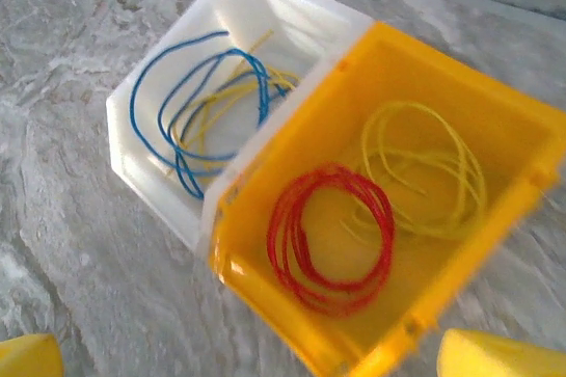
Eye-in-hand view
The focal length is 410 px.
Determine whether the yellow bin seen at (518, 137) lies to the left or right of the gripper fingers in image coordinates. right
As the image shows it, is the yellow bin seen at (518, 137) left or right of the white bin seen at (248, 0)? right
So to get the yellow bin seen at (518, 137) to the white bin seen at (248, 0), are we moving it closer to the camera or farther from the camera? farther
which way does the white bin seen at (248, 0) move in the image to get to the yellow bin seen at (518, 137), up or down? down
